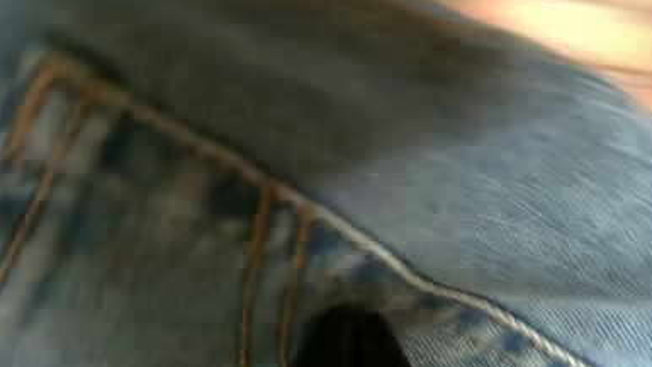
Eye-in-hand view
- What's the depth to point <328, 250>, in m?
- 0.099 m
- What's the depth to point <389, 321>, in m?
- 0.101 m
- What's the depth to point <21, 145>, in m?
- 0.098 m
